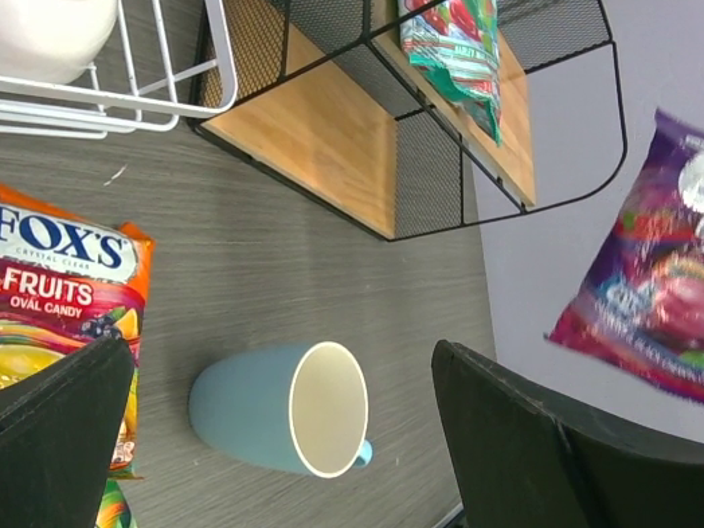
- Is the orange-red candy bag at (x=14, y=284) closer to the image's right edge than to its left edge?
= no
- Should the camera swing right or left to bring the purple bag at (x=644, y=312) toward the centre of the view?
= right
- Left or right: which direction should I push the white bowl at (x=28, y=16) to widen its gap from the photo's centre line?
= left
